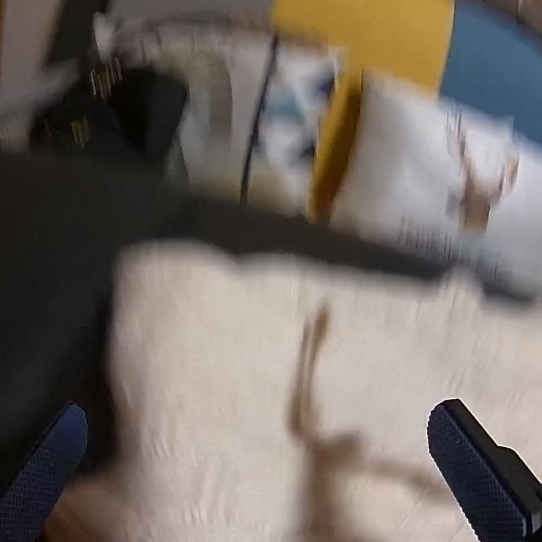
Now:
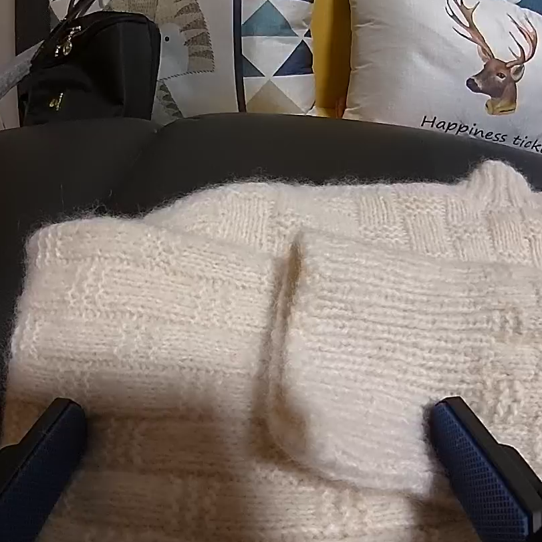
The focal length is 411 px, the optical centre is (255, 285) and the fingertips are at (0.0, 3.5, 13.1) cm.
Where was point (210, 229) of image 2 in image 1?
[265, 286]
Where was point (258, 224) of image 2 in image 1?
[294, 289]
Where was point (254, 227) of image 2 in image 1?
[291, 290]
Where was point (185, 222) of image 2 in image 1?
[249, 277]
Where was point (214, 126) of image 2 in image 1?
[234, 210]
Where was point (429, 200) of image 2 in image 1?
[408, 295]
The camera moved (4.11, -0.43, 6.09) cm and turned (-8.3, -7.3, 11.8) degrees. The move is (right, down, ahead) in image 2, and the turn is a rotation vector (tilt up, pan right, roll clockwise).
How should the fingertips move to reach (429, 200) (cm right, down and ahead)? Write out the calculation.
Match in image 1: (408, 295)
Lens distortion: too large to triangulate
Depth ≈ 18.1 cm
Right of the camera ≈ 8.3 cm
Down from the camera ≈ -4.1 cm
From the fingertips = (right, down, depth) - fingertips = (8.3, -4.1, 18.1) - (0.0, 3.5, 13.1) = (8.3, -7.6, 5.0) cm
Would the fingertips close on that exact spot? no
